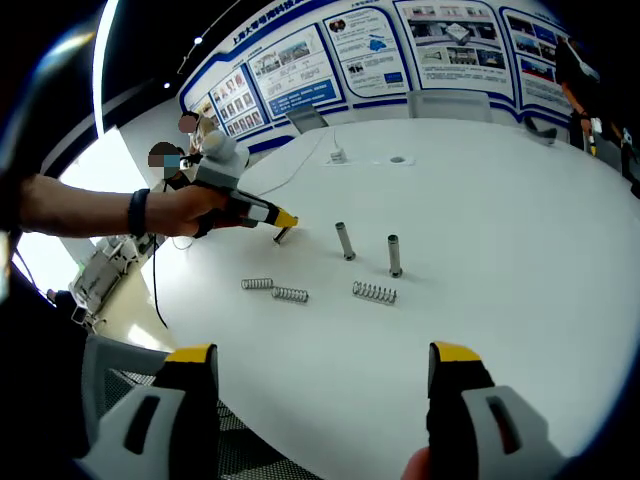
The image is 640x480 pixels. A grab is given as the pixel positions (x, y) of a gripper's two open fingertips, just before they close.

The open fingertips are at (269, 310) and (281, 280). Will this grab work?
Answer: Yes

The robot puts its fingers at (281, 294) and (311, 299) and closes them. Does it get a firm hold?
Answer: No

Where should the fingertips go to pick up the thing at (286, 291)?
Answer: [[286, 307], [295, 285]]

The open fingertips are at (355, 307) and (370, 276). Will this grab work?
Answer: No

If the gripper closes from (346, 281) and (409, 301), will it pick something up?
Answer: Yes

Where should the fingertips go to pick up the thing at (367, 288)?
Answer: [[350, 286], [402, 300]]

